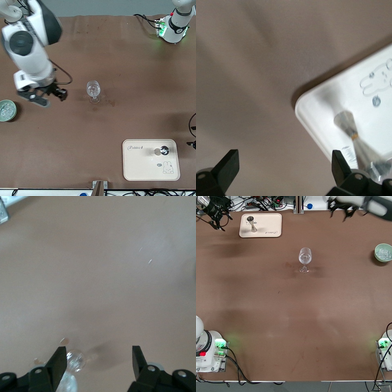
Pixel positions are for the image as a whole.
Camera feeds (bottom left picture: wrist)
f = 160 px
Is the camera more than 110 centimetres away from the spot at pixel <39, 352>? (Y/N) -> N
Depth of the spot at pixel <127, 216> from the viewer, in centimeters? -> 45.5
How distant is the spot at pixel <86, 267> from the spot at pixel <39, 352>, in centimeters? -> 31.1
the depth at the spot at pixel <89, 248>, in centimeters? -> 47.4
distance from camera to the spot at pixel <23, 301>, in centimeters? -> 50.8
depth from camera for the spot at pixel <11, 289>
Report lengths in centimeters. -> 50.9
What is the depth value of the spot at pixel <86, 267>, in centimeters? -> 48.0
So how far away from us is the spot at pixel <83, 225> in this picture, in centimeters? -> 47.1
